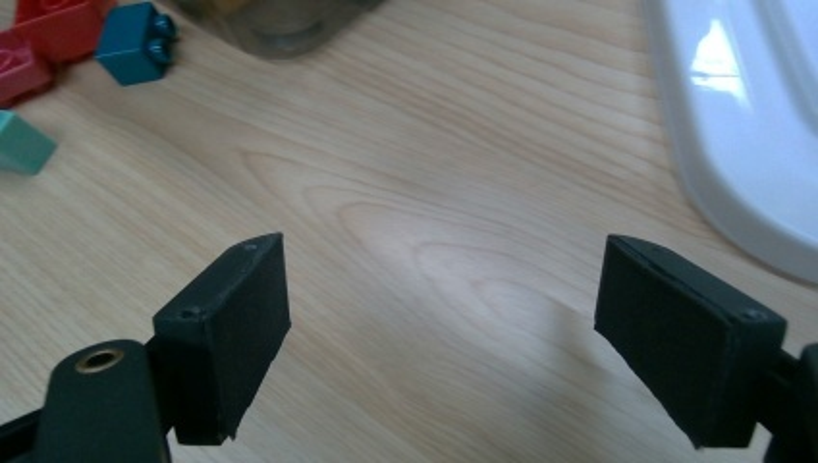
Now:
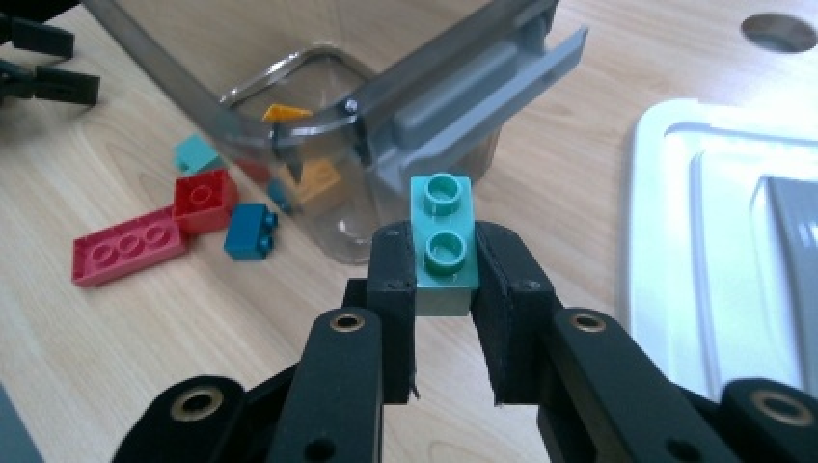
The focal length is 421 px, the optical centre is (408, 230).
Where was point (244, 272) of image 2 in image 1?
[134, 97]
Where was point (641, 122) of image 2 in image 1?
out of view
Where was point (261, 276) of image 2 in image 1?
[159, 97]
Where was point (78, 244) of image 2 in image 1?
out of view
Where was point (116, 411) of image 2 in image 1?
out of view
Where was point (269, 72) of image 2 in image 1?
out of view
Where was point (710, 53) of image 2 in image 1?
out of view
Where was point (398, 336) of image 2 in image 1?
on the gripper
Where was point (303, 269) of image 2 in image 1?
[216, 79]
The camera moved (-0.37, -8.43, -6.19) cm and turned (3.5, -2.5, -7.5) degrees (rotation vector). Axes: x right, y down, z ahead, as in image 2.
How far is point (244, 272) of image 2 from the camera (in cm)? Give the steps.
Same point in image 1: (134, 97)
Lens distortion: small
With the camera's turn undone = (134, 97) rotated by (-3.5, 2.5, 7.5) degrees = (181, 96)
Parallax in y = 96 - 272 = -176 px
Pixels from centre = 96 - 230 = -134 px
Depth = (focal length * move down - pixels from centre * move ahead) / parallax = (421 * (-8.43) - (-134) * (-6.19)) / (-176) = (-3549.03 - 829.46) / (-176) = -4378.49 / (-176) = 24.9 cm
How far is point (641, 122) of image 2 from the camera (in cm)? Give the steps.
Same point in image 1: out of view, so can't triangulate
Depth by eye ≈ 26.5 cm
